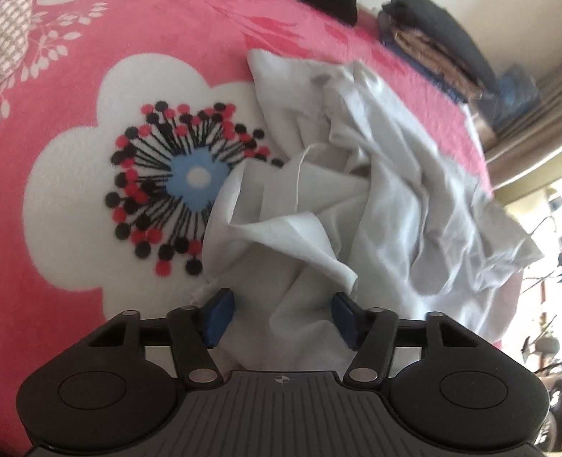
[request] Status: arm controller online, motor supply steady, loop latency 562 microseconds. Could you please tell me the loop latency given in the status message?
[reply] The loop latency is 562 microseconds.
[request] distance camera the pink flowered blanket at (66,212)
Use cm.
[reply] That's 12.6 cm.
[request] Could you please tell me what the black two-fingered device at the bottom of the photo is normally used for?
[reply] It is a gripper, normally used for grasping and picking up objects.
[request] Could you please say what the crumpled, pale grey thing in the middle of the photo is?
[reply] It is a rumpled piece of pale grey cloth.
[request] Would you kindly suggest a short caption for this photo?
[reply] Gripper over crumpled cloth on floral fabric
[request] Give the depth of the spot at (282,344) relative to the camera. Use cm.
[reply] The camera is 12.1 cm from the spot at (282,344).
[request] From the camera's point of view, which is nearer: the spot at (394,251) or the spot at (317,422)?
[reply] The spot at (317,422) is the nearer one.
